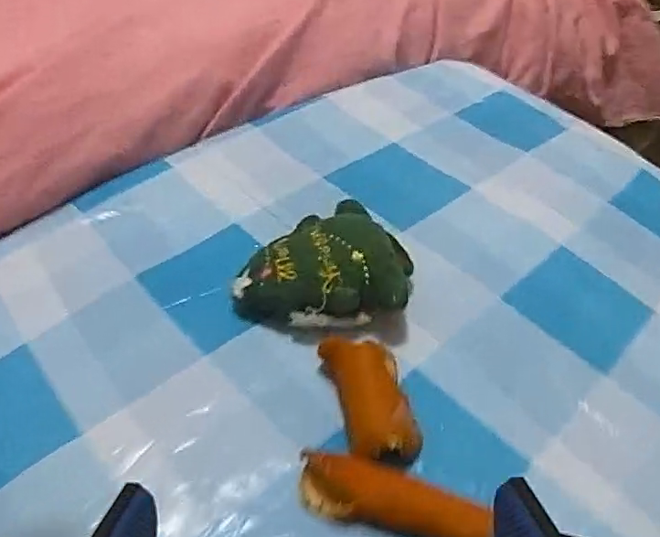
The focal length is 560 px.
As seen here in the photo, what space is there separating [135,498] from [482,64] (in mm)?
444

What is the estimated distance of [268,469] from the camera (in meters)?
0.179

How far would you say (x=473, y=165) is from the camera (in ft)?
1.026

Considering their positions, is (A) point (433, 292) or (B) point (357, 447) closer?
(B) point (357, 447)

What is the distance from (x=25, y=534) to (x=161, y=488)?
0.052 meters

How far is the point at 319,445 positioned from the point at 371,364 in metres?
0.033

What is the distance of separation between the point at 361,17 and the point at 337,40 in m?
0.038

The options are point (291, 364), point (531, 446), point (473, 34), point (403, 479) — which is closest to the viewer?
point (403, 479)

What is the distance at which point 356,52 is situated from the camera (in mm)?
373

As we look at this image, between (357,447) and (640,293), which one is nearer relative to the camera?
(357,447)

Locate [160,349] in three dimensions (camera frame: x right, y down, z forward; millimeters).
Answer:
(-67, 31, 215)

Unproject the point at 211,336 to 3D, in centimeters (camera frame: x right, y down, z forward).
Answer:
(-4.7, 2.6, 22.0)

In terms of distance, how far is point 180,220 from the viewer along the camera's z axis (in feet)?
0.886

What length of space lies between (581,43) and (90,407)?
58.0 cm

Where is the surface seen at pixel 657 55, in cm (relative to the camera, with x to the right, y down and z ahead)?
(41.9, -29.2, 60.6)

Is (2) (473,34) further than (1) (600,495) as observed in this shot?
Yes

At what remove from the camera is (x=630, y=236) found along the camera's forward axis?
27.5 centimetres

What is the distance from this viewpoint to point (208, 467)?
179 millimetres

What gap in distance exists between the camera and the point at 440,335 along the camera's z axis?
224mm

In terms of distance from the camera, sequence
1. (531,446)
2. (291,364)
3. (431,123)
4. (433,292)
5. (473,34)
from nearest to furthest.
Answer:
(531,446) < (291,364) < (433,292) < (431,123) < (473,34)

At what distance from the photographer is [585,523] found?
16.3 centimetres

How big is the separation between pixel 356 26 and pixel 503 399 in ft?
0.954

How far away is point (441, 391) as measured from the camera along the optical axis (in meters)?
0.204
